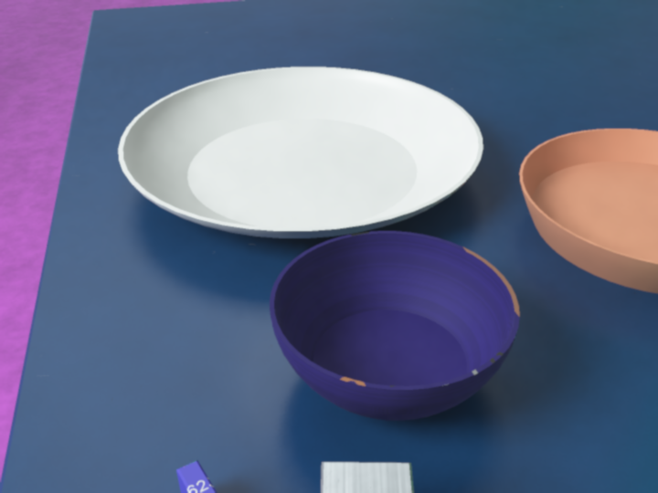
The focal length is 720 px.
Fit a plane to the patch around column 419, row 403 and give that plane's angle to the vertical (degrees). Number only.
15
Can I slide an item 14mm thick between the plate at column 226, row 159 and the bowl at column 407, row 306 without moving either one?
Yes.
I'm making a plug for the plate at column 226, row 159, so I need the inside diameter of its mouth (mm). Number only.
217
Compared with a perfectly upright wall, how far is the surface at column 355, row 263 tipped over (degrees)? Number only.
21
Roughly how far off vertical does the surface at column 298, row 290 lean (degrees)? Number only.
20
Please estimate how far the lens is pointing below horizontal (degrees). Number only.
35
